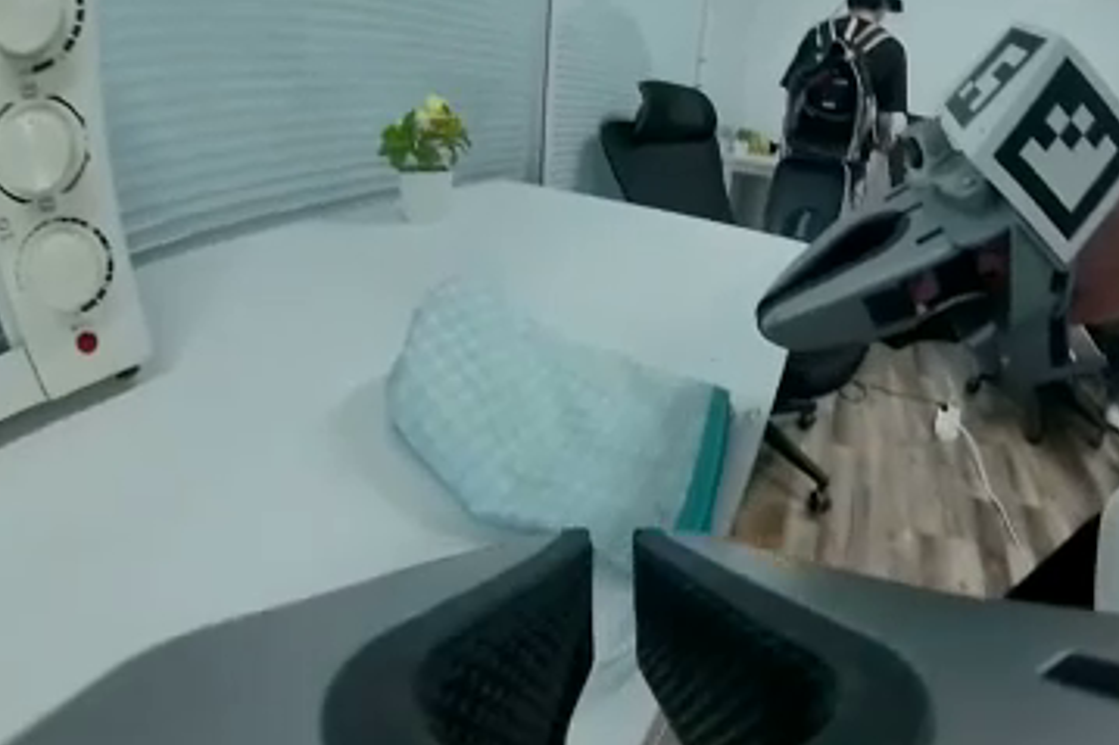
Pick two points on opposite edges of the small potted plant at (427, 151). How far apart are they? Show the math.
True span ≈ 13.0 cm
Endpoints: (412, 109), (448, 206)
Apparent span = √((448 − 412)² + (206 − 109)²) = 103 px
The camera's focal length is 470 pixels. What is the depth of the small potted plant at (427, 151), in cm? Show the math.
Distance from the camera = focal length × true span ÷ apparent span = 470 × 13.0 ÷ 103 = 59.3 cm
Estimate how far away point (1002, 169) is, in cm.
14.4
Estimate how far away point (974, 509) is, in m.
1.203
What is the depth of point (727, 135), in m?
2.422
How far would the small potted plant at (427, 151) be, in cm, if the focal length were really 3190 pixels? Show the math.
Distance from the camera = focal length × true span ÷ apparent span = 3190 × 13.0 ÷ 103 = 402.6 cm
